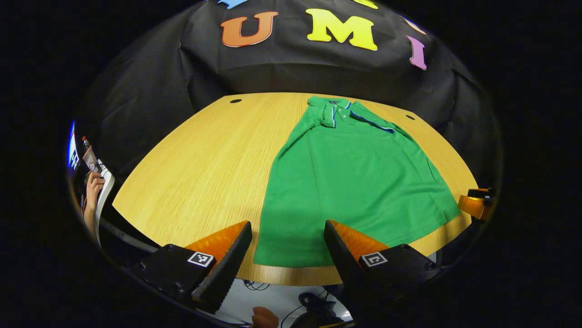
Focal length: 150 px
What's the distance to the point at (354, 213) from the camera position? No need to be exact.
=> Close to 17 centimeters.
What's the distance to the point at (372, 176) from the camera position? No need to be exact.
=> Close to 22 centimeters.
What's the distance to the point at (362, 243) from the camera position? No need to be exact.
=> Close to 9 centimeters.
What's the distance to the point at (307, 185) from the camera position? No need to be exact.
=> Close to 21 centimeters.
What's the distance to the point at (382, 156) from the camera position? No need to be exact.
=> Close to 25 centimeters.
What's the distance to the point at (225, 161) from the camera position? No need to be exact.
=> Close to 25 centimeters.
